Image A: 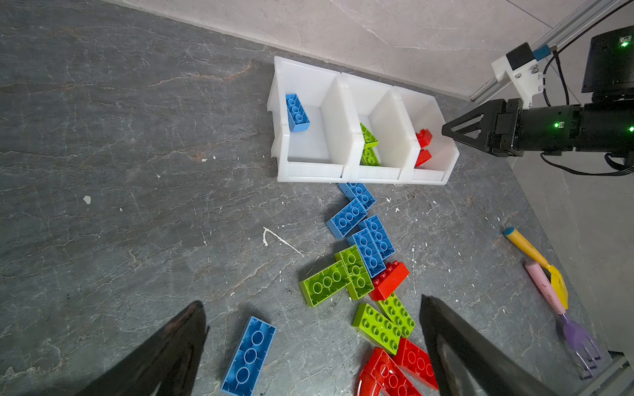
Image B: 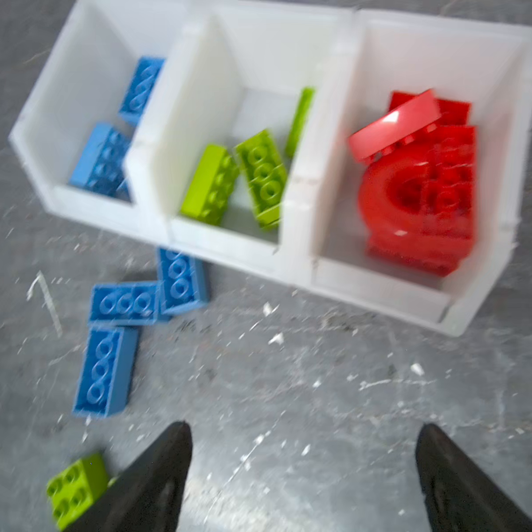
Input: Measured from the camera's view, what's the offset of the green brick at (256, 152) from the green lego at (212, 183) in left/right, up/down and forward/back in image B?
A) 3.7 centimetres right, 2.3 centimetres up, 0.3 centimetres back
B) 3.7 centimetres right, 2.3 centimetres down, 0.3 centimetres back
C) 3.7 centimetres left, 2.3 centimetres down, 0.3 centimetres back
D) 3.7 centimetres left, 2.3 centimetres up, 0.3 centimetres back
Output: A) 3.7 centimetres right, 2.3 centimetres up, 0.3 centimetres back
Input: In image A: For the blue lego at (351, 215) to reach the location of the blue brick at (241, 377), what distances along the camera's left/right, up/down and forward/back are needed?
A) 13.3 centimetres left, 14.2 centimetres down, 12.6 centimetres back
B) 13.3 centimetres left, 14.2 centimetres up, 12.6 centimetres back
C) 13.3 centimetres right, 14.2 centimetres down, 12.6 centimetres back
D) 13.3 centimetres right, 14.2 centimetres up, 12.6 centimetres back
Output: A) 13.3 centimetres left, 14.2 centimetres down, 12.6 centimetres back
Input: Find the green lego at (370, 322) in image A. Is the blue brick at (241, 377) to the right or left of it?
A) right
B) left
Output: B) left
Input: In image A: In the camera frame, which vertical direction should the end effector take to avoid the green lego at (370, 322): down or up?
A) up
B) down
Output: A) up
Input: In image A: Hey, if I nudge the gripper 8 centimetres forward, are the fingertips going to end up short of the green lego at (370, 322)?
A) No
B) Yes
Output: B) Yes
